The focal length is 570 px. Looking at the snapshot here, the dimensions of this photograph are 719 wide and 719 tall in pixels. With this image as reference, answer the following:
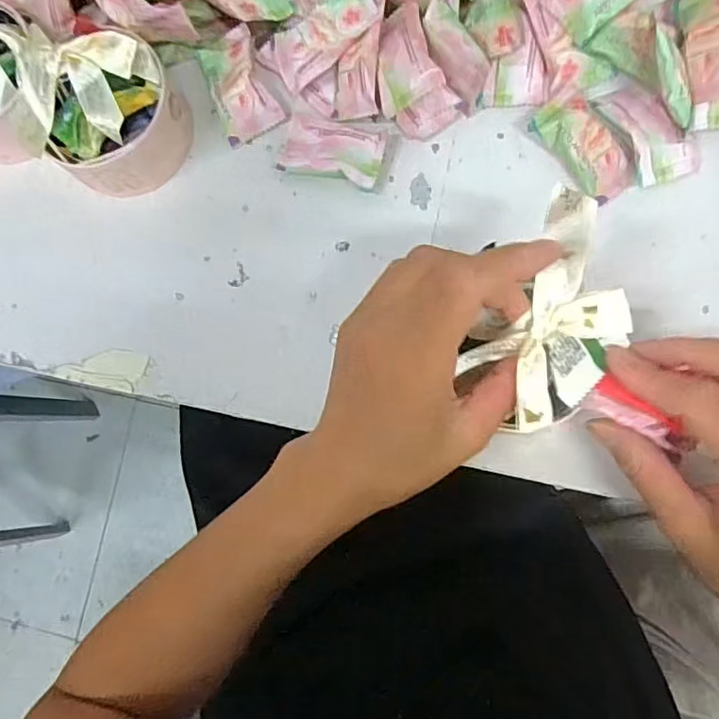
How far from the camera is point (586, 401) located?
25.3 centimetres

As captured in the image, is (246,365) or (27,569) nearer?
(246,365)

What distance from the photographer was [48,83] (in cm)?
31.2

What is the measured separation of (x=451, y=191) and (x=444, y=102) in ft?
0.166

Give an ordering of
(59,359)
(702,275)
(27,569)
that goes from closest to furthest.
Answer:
(702,275) → (59,359) → (27,569)

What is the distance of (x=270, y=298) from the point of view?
0.340m

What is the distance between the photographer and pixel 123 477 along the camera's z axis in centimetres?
115.1

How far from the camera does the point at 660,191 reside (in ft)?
1.049

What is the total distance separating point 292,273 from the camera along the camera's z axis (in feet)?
1.122

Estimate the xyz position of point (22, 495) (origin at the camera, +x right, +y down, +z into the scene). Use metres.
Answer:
(-0.712, 0.288, 1.208)

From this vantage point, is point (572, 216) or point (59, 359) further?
point (59, 359)

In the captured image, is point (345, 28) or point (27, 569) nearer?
point (345, 28)

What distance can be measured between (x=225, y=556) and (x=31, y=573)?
3.605 feet

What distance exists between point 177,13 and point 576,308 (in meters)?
0.263

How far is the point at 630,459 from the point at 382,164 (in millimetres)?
208

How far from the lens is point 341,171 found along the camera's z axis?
1.097ft

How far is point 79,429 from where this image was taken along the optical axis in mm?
1143

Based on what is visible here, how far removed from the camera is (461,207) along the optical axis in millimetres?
336

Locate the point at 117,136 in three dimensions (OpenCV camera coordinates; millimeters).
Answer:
(-130, -120, 311)

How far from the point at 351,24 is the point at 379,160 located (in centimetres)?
7.4

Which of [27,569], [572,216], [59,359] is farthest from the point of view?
[27,569]

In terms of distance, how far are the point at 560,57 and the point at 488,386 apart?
0.679 ft

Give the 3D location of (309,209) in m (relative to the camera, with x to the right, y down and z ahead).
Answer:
(-0.030, -0.089, 0.345)
